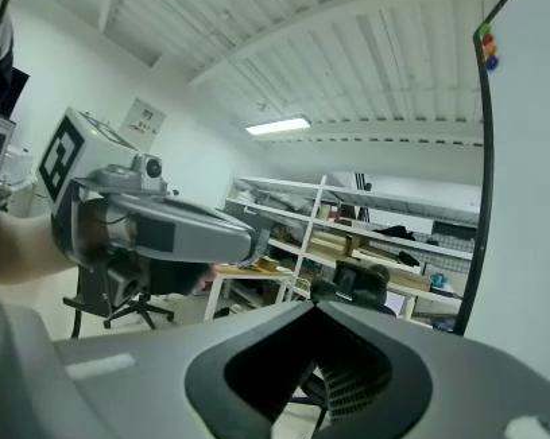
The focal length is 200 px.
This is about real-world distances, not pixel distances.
(1) What distance is there between the point at x=475, y=69 and the point at x=274, y=89? Answer in a sentence.
Solution: The distance of the point at x=475, y=69 from the point at x=274, y=89 is about 2.29 m.
(2) What distance is there between the point at x=494, y=209 and the point at x=324, y=261? Answer in a sentence.
Solution: The distance of the point at x=494, y=209 from the point at x=324, y=261 is about 2.02 m.
(3) What distance is there between the point at x=247, y=300 and the point at x=334, y=209? Answer in a sentence.
Solution: The distance of the point at x=247, y=300 from the point at x=334, y=209 is about 1.84 m.
(4) What's the camera depth reading for the point at x=334, y=209? Answer in a sentence.
Solution: The camera sees the point at x=334, y=209 at a depth of 2.30 m.
(5) How much farther than the point at x=494, y=209 is the point at x=475, y=69 from the camera? Answer in a sentence.
Solution: The extra depth of the point at x=475, y=69 over the point at x=494, y=209 is 0.72 m.
(6) Is the point at x=247, y=300 less than 2 m out from the lens?
Solution: no
